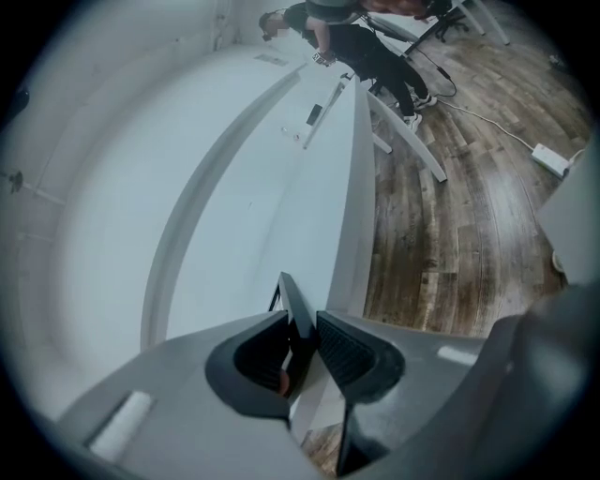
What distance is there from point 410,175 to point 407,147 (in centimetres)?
33.1

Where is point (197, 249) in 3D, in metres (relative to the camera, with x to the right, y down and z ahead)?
(-0.771, 0.066, 0.912)

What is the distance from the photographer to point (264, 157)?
3.908 feet

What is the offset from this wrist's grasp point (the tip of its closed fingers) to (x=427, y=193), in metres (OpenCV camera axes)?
(0.770, -0.345, 0.560)

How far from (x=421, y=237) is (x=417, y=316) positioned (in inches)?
16.61

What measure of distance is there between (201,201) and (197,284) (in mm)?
643

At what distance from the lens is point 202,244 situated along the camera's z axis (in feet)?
3.05

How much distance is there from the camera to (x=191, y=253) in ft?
2.93

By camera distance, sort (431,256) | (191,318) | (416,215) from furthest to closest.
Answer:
(191,318) → (416,215) → (431,256)

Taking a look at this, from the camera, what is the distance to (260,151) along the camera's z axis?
1184mm

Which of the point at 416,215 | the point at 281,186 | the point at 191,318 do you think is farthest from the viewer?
the point at 281,186

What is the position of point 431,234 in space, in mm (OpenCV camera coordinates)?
(700, -33, 598)

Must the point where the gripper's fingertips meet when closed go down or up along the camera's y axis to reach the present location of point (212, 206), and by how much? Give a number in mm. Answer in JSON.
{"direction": "up", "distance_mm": 323}

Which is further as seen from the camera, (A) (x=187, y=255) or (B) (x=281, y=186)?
(B) (x=281, y=186)

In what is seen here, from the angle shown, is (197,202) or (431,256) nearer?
(431,256)

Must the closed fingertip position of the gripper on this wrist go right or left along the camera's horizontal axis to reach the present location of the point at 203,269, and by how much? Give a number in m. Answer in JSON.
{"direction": "left", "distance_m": 0.724}

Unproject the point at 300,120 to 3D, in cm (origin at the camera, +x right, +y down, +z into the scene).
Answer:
(-0.8, -145.4, 139.7)

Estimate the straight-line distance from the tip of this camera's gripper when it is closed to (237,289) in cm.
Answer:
103.9

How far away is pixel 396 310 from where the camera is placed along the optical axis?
644 millimetres

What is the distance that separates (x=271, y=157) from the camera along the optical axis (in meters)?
1.22

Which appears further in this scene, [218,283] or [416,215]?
[218,283]

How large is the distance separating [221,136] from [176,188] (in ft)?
1.91

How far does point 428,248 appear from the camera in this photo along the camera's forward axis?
59.4 centimetres

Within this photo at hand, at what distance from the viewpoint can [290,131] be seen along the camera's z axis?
1.32 meters

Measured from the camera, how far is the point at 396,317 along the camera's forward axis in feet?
2.06

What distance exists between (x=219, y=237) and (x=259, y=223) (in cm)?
32.4

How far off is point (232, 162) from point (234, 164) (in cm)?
3.3
